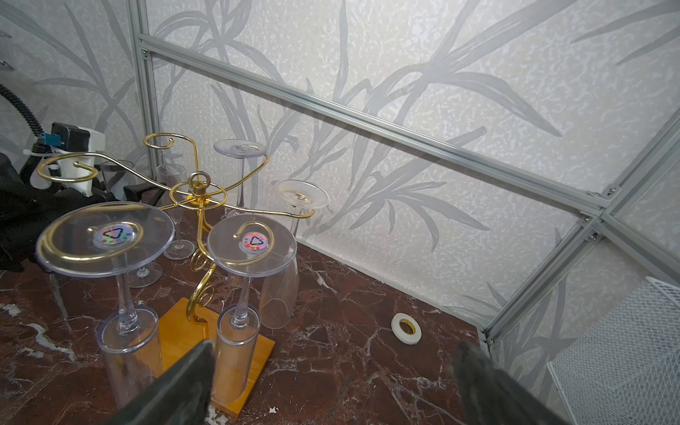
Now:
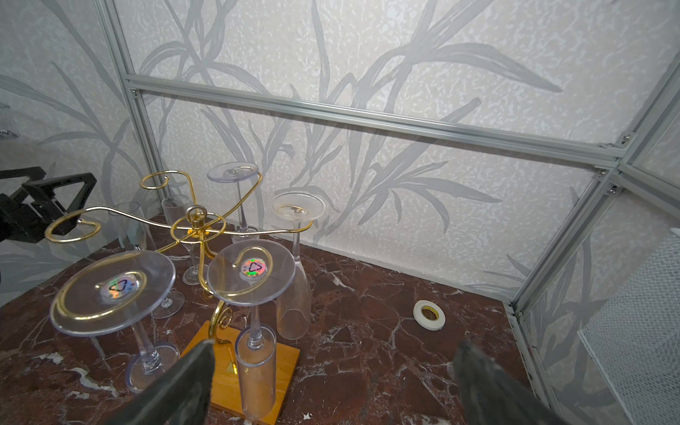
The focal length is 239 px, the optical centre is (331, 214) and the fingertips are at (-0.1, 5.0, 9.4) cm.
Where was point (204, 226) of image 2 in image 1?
[206, 194]
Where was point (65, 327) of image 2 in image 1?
[51, 262]
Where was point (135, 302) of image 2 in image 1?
[126, 253]
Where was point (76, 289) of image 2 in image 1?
[66, 228]
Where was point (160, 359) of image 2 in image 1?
[137, 322]
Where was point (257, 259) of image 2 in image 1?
[259, 234]
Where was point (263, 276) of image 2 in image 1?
[263, 251]
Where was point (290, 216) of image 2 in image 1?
[293, 201]
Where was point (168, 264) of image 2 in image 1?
[168, 221]
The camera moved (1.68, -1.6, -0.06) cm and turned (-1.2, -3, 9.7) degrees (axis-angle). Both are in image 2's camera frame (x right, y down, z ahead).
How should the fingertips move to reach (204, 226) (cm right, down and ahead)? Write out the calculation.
In image 1: (206, 194)
Lens distortion: small, but non-square pixels can throw off triangulation
Estimated depth: about 27.7 cm
Right of the camera = (x - centre x) * depth / focal length = (204 - 331) * 27.7 / 239 = -14.7 cm
Down from the camera = (y - centre y) * depth / focal length = (226 - 214) * 27.7 / 239 = 1.4 cm
Offset = (right, down, depth) - fingertips = (-14.7, 1.4, 27.7) - (-0.1, 5.0, 9.4) = (-14.6, -3.6, 18.3) cm
Between the fingers? no
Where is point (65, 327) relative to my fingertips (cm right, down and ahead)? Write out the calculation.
In image 1: (51, 262)
Lens distortion: small, but non-square pixels can throw off triangulation
Estimated depth: about 15.4 cm
Right of the camera: about -17.2 cm
Down from the camera: about 6.8 cm
Offset = (right, down, depth) - fingertips = (-17.2, 6.8, 15.4) - (-0.1, 5.0, 9.4) = (-17.1, 1.8, 6.0) cm
Between the fingers? no
